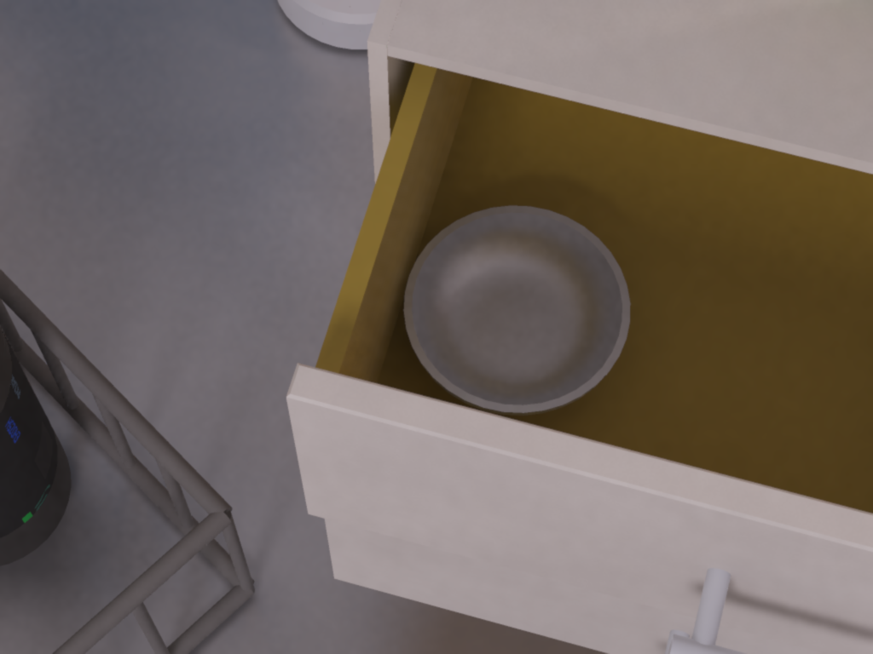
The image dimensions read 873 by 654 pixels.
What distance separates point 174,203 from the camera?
3.498 ft

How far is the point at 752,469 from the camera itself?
2.353 feet

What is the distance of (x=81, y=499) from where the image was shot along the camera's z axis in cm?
99.8

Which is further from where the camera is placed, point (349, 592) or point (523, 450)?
point (349, 592)

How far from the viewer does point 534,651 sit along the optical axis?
968 mm

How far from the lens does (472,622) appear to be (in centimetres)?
97.4

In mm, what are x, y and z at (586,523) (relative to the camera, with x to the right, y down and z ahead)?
(49, 65, 632)

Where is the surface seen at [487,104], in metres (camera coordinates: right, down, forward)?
(0.021, -0.090, 0.778)

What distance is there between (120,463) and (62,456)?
0.031 meters

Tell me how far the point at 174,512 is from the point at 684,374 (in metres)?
0.349

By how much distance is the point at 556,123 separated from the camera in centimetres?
77.5

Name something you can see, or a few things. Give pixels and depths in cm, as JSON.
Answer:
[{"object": "bowl", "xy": [517, 310], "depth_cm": 73.8}]

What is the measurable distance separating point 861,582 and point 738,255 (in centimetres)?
18.0

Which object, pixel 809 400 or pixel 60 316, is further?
pixel 60 316

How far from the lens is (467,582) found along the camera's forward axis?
0.784m

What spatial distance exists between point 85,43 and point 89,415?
0.768 feet

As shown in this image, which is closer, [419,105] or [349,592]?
[419,105]

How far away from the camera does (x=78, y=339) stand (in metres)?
1.034
